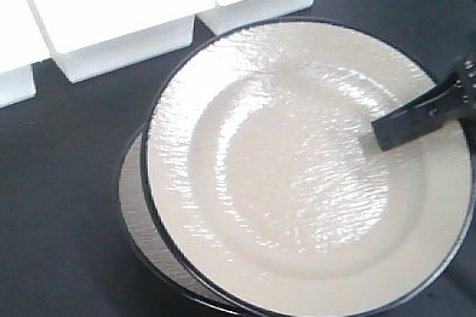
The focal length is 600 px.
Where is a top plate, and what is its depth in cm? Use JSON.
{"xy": [279, 202], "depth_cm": 40.4}
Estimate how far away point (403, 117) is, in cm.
40.5
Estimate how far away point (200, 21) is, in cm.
62.6
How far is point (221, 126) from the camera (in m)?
0.41
